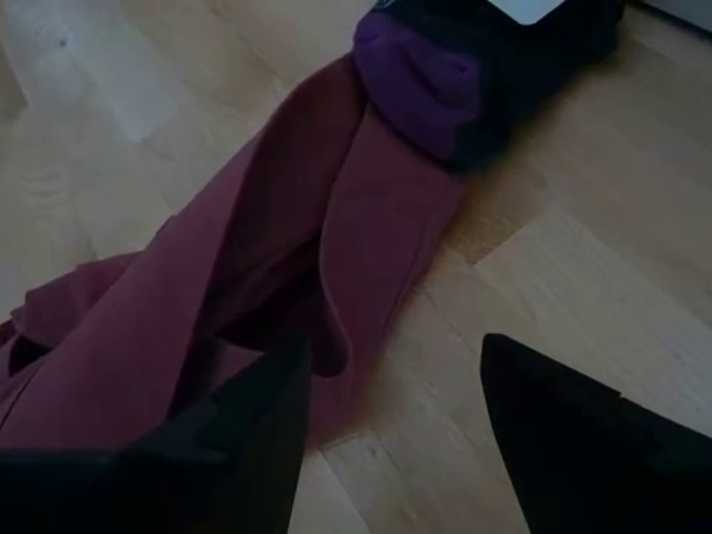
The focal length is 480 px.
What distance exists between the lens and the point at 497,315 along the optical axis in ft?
0.591

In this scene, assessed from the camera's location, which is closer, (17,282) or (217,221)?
(217,221)

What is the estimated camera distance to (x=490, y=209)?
0.200 m

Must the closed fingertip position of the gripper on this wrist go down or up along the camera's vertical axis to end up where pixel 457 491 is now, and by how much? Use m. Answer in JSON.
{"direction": "down", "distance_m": 0.054}

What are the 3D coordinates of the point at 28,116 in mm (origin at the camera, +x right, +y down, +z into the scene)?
(-211, -97, 305)

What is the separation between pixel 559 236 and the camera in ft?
0.618

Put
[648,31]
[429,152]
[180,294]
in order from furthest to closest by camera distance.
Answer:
1. [648,31]
2. [429,152]
3. [180,294]

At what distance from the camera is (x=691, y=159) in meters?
0.190

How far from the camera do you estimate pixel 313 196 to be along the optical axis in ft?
0.548

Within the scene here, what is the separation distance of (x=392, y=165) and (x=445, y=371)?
78 millimetres

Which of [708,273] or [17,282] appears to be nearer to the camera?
[708,273]

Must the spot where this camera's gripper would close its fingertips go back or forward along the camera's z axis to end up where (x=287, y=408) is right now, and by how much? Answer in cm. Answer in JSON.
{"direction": "back", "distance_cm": 2.9}

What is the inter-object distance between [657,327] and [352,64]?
141 mm

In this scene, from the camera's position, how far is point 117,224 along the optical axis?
0.244m

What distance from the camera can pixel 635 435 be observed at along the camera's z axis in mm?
62

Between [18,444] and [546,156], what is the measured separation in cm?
21.6

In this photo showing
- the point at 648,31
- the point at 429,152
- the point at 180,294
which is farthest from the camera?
the point at 648,31

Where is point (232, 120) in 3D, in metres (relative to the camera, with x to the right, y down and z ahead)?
(-0.067, -0.079, 0.259)

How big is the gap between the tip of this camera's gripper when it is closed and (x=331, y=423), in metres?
0.067

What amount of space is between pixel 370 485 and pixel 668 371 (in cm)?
10.6

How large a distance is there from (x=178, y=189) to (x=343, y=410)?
0.150 meters

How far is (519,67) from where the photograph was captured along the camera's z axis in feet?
0.643

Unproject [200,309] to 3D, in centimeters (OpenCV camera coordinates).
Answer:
(-4.7, 1.3, 14.6)

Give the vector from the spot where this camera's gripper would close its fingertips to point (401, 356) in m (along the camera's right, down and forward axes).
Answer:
(0.008, 0.015, 0.072)

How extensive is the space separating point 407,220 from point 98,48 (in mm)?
273

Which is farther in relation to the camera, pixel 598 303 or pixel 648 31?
pixel 648 31

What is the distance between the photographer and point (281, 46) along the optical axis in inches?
10.92
